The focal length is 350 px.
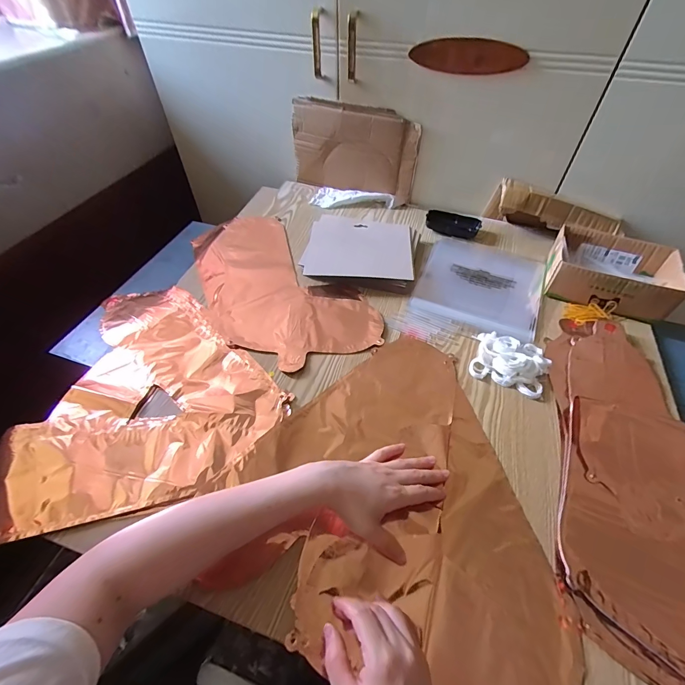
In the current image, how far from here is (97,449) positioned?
455 mm

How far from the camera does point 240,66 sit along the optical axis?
109.6cm

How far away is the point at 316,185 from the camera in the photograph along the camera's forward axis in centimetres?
87.9

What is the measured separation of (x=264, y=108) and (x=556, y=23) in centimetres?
93.1

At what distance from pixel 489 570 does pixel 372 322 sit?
0.361 m

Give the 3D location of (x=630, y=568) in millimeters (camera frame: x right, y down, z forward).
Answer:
(296, 232, 364)

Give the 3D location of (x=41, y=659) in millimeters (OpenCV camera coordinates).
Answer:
(-194, 204, 228)

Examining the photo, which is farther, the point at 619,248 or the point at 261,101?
the point at 261,101

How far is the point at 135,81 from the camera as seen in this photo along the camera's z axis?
44.00 inches

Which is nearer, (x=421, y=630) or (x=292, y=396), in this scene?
(x=421, y=630)

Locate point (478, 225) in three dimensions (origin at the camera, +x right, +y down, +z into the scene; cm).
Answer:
(28.6, -24.7, 74.7)

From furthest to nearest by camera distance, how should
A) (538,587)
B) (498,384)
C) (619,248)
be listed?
1. (619,248)
2. (498,384)
3. (538,587)

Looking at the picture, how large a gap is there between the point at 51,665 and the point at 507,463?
0.448 m

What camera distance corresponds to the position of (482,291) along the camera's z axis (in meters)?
0.637

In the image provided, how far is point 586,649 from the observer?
0.326 meters

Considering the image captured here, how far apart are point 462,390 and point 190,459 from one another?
37.2cm

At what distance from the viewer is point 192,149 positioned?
109.2 cm

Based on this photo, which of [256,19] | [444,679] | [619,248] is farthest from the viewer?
[256,19]

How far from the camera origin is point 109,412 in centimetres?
47.3

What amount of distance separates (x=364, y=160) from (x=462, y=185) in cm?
22.7

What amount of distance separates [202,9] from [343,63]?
650 mm

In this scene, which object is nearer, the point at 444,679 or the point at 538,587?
the point at 444,679

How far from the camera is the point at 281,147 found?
1.312 m
